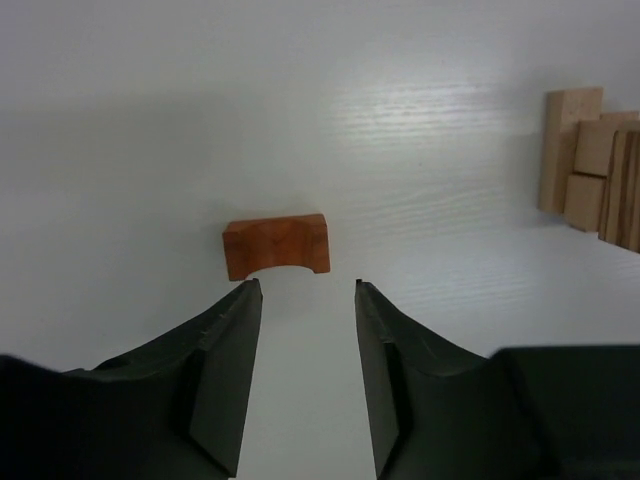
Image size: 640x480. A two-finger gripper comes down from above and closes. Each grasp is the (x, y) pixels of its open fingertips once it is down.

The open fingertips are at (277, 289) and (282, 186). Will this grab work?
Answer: Yes

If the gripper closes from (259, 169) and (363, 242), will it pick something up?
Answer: No

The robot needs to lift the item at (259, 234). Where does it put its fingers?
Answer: [[275, 200], [282, 279]]

